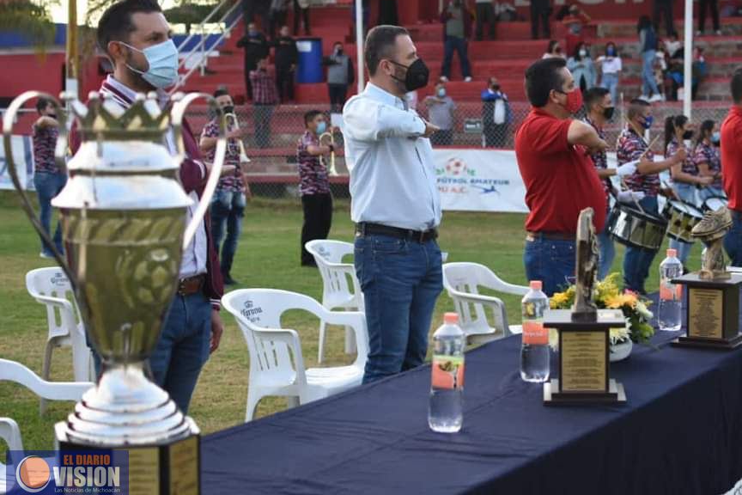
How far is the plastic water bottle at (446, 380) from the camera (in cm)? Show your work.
Edges: (451, 311), (446, 433)
Physical size ≈ 30.9 cm
Apparent size = √((451 - 446)² + (433 - 311)²) = 122 px
Focal length ≈ 1230 px
Distance from the camera = focal length · physical size / apparent size = 1230 · 30.9 / 122 = 311.5 cm
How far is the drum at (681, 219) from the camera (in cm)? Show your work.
Edges: (664, 206), (700, 221)
Physical size ≈ 27.4 cm
Apparent size = √((700 - 664)² + (221 - 206)²) = 39 px
Distance from the camera = focal length · physical size / apparent size = 1230 · 27.4 / 39 = 864.2 cm
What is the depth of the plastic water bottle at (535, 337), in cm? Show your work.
Edges: (535, 280), (535, 383)
Physical size ≈ 31.8 cm
Apparent size = 383 - 280 = 103 px
Distance from the camera = focal length · physical size / apparent size = 1230 · 31.8 / 103 = 379.7 cm
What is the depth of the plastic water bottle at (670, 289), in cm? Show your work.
Edges: (671, 248), (669, 332)
Physical size ≈ 33.0 cm
Apparent size = √((671 - 669)² + (332 - 248)²) = 84 px
Distance from the camera = focal length · physical size / apparent size = 1230 · 33.0 / 84 = 483.2 cm
